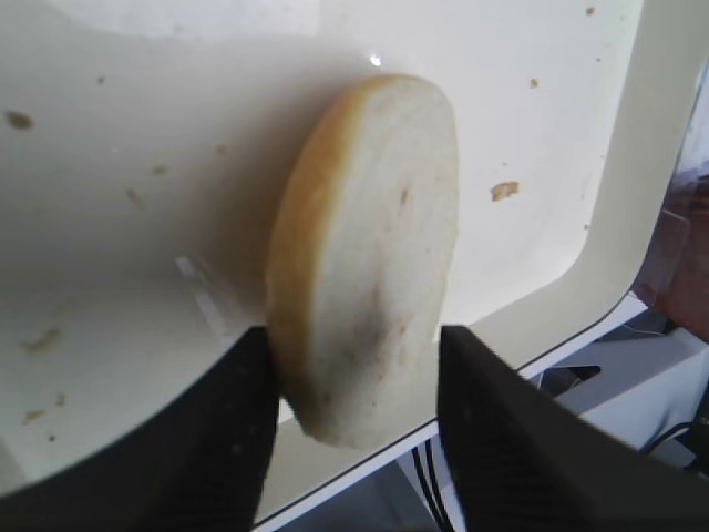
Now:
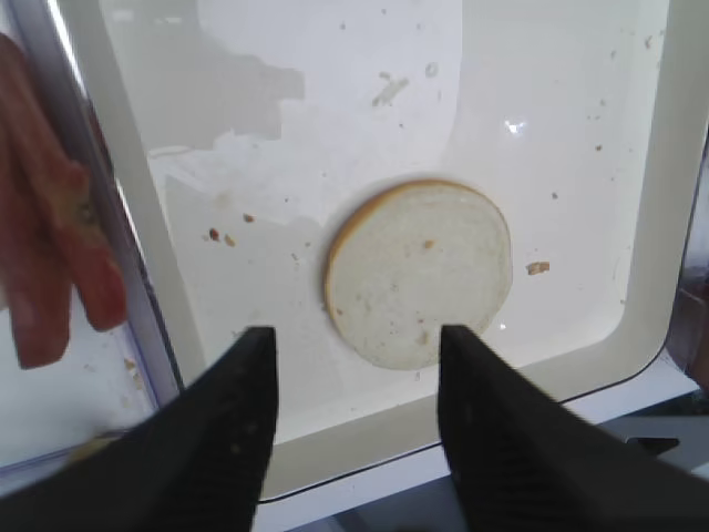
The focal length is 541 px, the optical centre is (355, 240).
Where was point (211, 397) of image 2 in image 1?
on the gripper
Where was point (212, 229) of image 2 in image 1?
out of view
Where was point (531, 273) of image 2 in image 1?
[496, 198]
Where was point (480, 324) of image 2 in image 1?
[431, 276]
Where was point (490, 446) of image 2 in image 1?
on the gripper
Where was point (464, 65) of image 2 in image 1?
out of view
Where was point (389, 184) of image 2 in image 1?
[304, 55]
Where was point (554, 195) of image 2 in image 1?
[533, 82]
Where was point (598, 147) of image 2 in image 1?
[590, 11]
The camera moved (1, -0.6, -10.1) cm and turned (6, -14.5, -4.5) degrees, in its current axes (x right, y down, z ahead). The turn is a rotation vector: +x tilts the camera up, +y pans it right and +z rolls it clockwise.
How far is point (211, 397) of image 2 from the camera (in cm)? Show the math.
In image 1: it moves with the camera, so can't triangulate
Depth: about 8.6 cm
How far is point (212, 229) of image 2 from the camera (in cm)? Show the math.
In image 1: out of view, so can't triangulate
Depth: about 22.3 cm
